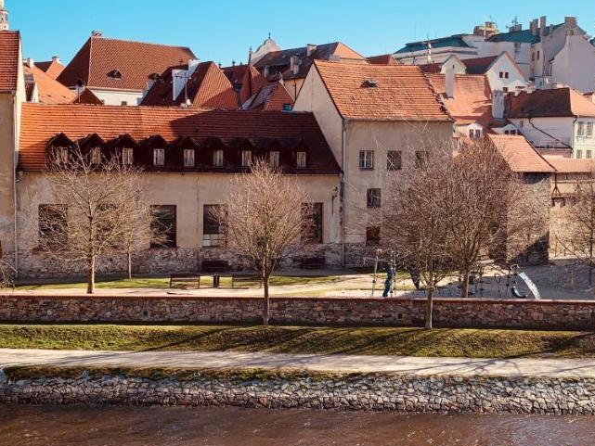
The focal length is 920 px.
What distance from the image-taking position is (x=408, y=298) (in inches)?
1369

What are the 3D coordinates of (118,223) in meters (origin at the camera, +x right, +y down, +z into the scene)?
(-7.59, 0.01, 39.29)

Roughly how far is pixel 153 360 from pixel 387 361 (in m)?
7.87

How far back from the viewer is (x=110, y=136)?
44.8 m

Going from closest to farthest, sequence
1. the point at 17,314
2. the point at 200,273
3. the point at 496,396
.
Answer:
the point at 496,396
the point at 17,314
the point at 200,273

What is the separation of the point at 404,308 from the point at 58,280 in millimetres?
16473

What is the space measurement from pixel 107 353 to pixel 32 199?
523 inches

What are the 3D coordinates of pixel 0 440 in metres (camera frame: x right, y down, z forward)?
(-8.27, 6.08, 25.75)

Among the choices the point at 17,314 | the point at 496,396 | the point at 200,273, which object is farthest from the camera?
the point at 200,273

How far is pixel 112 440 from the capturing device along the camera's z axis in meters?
25.9

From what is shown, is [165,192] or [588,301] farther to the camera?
[165,192]

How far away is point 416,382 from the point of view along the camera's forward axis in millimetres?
29278

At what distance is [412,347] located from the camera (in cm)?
3238

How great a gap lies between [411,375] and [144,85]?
174 feet

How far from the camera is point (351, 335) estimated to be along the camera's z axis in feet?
109

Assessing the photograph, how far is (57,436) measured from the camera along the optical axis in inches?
1031

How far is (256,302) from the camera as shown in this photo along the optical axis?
34.2 metres

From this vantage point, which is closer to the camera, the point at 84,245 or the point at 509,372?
the point at 509,372

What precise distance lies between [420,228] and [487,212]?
5193 millimetres

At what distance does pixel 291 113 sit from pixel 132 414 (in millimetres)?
24619

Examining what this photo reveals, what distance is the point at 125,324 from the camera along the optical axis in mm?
33865

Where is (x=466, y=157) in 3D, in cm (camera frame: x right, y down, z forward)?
(802, -312, 4371)

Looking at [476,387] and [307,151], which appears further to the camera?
[307,151]
